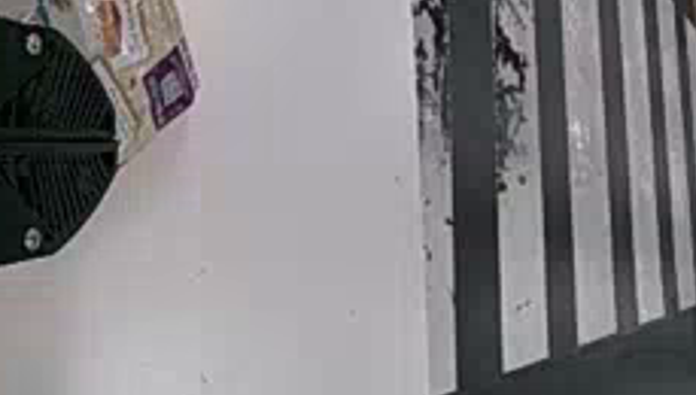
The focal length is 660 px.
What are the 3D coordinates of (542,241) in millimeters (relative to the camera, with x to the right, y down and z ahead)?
(758, 168, 2643)

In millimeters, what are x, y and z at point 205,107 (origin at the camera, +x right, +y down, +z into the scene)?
(-75, -47, 341)

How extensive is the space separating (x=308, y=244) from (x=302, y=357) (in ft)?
0.214

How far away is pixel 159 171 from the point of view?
317 millimetres

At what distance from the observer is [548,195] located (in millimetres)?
2727

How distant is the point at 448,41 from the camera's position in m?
2.119

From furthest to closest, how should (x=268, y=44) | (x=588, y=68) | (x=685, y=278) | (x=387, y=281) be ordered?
(x=685, y=278) > (x=588, y=68) > (x=387, y=281) > (x=268, y=44)

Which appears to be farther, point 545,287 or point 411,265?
point 545,287

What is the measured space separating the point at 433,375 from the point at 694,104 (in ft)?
14.216

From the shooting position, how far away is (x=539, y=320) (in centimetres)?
258.0

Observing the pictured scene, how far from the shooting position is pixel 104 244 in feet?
0.962

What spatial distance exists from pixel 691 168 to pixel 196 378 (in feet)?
17.397

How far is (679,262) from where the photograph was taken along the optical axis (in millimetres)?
4425

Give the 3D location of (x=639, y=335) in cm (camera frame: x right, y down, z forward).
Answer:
(153.3, 72.2, 361.5)

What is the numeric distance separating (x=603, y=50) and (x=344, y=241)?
3.376 m

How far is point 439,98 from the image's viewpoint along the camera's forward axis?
2.053 m

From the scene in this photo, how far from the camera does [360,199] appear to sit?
0.444 metres

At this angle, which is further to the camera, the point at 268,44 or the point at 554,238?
the point at 554,238

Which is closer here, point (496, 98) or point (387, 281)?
point (387, 281)

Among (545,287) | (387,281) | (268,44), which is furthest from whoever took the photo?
(545,287)

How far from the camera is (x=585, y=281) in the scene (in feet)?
9.893

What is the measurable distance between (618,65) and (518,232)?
169.0 cm

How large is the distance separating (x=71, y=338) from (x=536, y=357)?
96.95 inches
